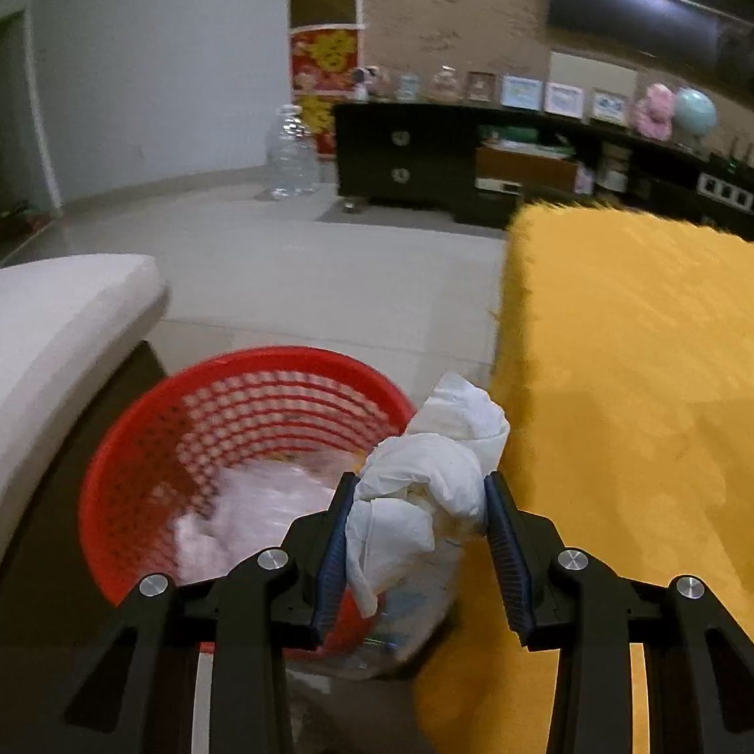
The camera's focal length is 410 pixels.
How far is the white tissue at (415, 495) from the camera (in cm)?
11.5
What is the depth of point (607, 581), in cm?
6.6
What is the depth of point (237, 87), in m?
1.45
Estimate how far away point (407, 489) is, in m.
0.10
